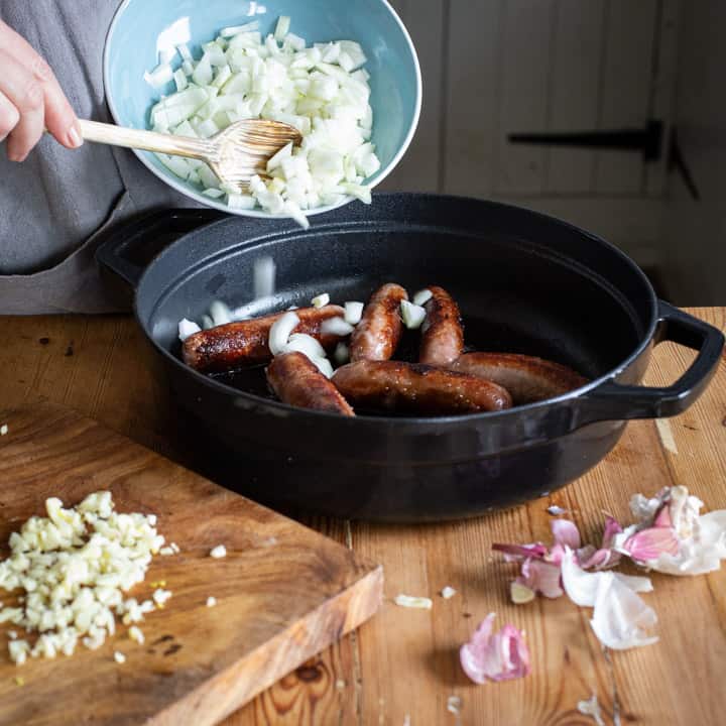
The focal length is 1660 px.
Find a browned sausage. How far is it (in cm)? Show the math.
Position in the image: (416, 389)
Edges: (332, 379), (509, 399)
Size in pixels = √((509 − 332)² + (399 − 379)²) = 178 px
Actual size ≈ 9.8 cm
Depth = focal length × actual size ÷ size in pixels = 1660 × 9.8 ÷ 178 = 91.4 cm
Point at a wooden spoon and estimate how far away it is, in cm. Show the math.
Position in the image: (216, 149)
Edges: (83, 135), (298, 141)
Size in pixels = √((298 − 83)² + (141 − 135)²) = 215 px
Actual size ≈ 12.8 cm
Depth = focal length × actual size ÷ size in pixels = 1660 × 12.8 ÷ 215 = 98.8 cm
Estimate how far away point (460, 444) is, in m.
0.821
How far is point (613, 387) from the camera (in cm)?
83.3
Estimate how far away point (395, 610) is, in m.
0.831
